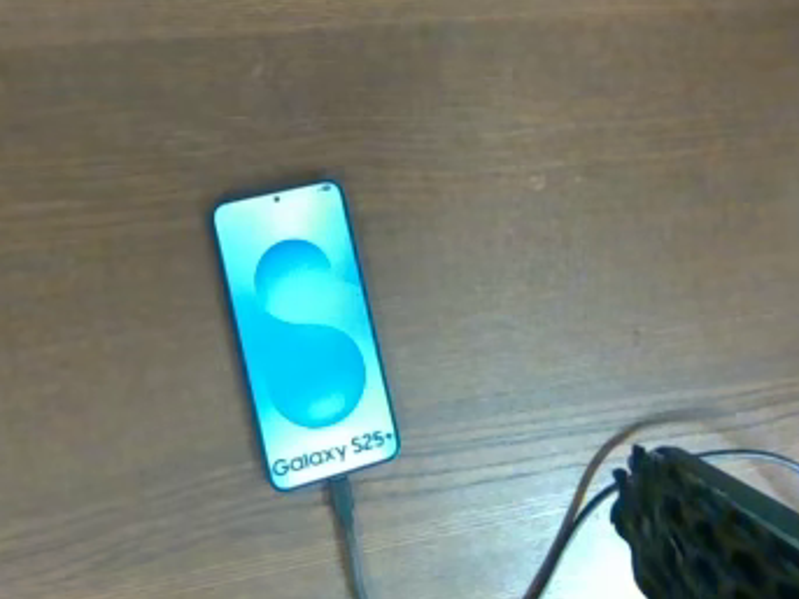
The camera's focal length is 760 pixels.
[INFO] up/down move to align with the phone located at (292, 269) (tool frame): 136 mm down
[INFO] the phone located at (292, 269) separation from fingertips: 317 mm
